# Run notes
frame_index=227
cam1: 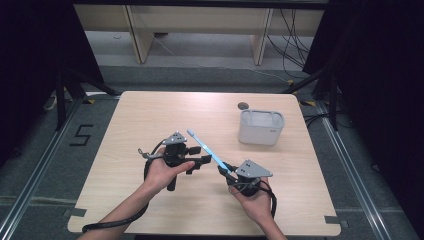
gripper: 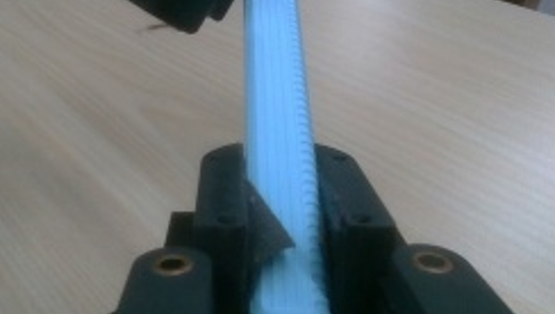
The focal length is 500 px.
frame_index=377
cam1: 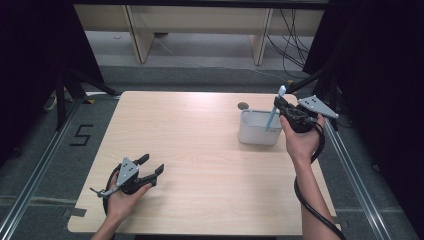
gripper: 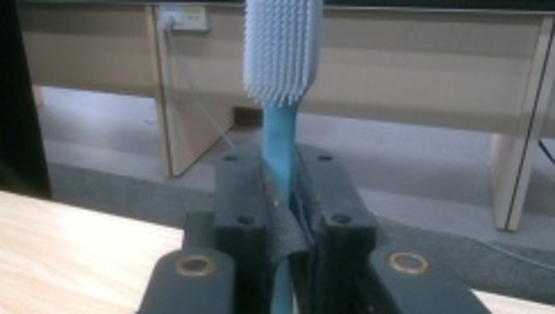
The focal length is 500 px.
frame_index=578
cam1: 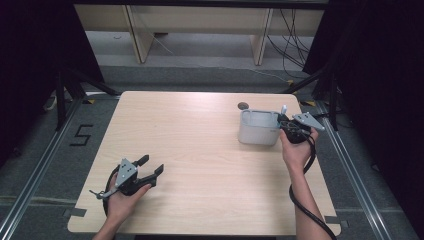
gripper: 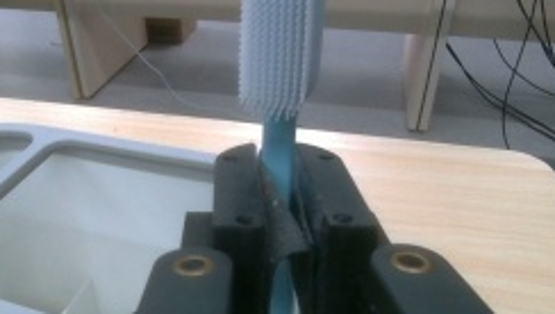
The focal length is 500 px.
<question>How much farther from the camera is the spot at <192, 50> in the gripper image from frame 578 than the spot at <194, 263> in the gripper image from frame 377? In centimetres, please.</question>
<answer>208.4</answer>
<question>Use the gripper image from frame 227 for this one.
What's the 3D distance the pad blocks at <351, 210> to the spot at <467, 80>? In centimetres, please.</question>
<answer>28.5</answer>
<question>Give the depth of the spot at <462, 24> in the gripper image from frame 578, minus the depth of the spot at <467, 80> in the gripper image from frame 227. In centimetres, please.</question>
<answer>106.2</answer>
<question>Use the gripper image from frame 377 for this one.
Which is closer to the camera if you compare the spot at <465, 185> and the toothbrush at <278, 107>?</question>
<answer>toothbrush at <278, 107></answer>
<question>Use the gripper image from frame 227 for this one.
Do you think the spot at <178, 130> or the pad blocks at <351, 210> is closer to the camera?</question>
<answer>pad blocks at <351, 210></answer>
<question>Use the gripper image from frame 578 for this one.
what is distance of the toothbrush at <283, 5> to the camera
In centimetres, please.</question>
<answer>8.2</answer>
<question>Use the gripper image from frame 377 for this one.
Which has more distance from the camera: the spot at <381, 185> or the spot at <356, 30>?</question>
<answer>spot at <381, 185></answer>
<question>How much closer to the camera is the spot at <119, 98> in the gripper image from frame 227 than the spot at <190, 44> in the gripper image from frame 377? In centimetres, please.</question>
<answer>137.5</answer>
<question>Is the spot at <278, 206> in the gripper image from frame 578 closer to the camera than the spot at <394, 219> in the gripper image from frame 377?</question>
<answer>Yep.</answer>
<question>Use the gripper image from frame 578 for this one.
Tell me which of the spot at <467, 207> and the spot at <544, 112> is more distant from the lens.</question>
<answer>spot at <544, 112></answer>
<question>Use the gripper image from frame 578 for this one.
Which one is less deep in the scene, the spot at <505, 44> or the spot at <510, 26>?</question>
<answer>spot at <510, 26></answer>
